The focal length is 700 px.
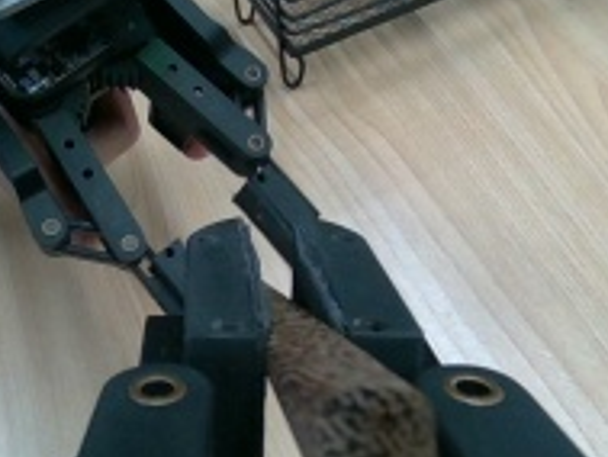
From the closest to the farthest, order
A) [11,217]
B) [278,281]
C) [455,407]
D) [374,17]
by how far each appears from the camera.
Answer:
1. [455,407]
2. [278,281]
3. [11,217]
4. [374,17]

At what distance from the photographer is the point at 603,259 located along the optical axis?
0.31 m

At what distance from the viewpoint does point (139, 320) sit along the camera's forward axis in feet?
1.01

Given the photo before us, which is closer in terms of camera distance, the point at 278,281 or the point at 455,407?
the point at 455,407

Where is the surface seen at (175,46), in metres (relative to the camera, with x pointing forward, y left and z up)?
(0.223, 0.042, 0.059)

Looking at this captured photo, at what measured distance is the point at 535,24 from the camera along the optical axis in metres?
0.39

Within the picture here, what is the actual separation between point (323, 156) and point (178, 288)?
17.3 centimetres

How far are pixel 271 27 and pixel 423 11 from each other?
9.2cm

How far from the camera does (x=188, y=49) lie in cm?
22.1

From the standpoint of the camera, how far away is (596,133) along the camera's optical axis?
34.7 cm

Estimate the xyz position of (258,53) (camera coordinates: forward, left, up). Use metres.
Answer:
(0.399, 0.027, 0.100)

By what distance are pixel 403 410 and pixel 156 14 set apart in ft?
0.60

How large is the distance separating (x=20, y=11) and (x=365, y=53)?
9.46 inches

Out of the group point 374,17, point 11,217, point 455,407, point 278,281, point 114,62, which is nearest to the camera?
point 455,407

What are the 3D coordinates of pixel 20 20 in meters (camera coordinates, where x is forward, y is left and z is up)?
(0.182, 0.077, 0.057)

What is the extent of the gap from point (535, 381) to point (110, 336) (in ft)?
0.58

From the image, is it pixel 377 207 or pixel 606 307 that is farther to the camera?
pixel 377 207

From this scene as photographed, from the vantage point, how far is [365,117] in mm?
365

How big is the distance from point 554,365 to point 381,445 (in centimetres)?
23.8

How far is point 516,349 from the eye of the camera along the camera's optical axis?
28.9cm

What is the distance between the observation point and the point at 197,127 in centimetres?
21.8

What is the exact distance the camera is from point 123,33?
0.21 metres
